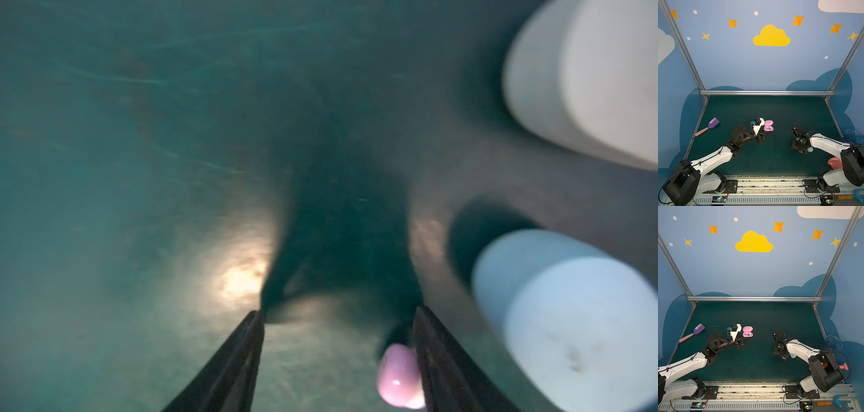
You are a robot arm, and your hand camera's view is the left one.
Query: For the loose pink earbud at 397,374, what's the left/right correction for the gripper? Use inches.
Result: 1.0 inches to the right
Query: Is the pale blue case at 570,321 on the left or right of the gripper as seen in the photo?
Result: Right
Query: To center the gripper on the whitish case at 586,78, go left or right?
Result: Right
